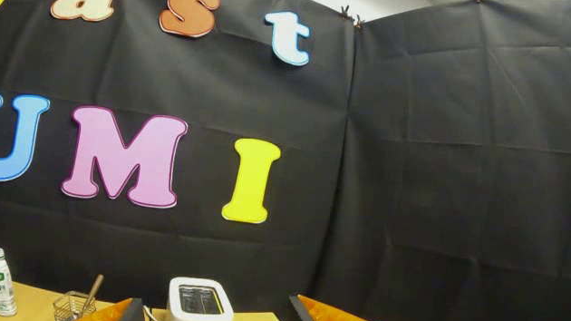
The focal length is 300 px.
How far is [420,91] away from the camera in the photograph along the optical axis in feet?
3.358

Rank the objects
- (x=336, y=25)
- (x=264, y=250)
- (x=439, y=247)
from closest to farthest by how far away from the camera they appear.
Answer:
(x=439, y=247)
(x=264, y=250)
(x=336, y=25)

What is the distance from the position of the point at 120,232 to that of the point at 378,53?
4.347ft

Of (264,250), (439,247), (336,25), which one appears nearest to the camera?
(439,247)

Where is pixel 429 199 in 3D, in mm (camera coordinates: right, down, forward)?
(492, 135, 889)

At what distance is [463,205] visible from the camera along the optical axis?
796 millimetres

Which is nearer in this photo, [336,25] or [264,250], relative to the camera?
[264,250]

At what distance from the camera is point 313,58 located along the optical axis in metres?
1.174

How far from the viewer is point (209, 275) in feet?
2.967

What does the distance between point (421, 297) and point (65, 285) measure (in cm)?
118.2

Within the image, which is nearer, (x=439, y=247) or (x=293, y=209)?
(x=439, y=247)

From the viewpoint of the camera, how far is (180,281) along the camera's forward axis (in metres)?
0.606

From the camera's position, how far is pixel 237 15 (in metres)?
1.053

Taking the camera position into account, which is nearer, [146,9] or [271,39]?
[146,9]

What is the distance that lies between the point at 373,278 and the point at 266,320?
416 millimetres

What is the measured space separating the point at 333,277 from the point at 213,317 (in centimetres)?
67.3

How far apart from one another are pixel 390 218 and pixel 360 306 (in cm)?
36.8

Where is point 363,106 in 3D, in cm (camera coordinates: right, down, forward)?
(34.0, -25.5, 119.0)

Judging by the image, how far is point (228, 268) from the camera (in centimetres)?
93.6

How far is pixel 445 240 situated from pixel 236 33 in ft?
3.666

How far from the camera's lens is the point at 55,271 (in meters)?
0.668

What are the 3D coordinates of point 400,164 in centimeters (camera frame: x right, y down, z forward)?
(42.3, 1.2, 100.7)

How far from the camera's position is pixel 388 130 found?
1.080 meters
